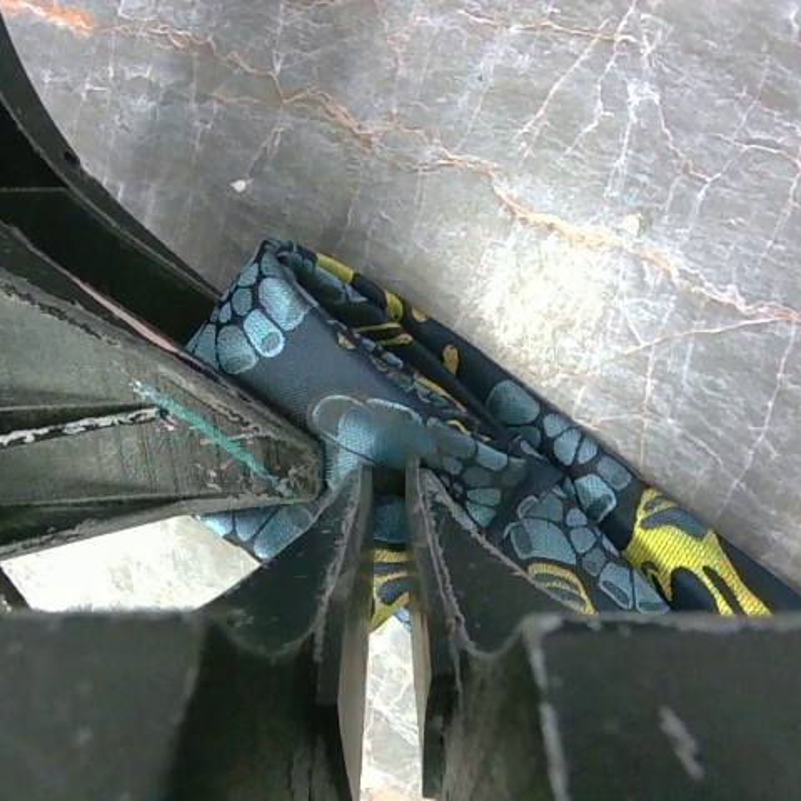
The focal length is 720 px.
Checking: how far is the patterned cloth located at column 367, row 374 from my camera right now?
About 14.0 centimetres
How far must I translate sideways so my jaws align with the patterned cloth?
Left by 0.4 centimetres
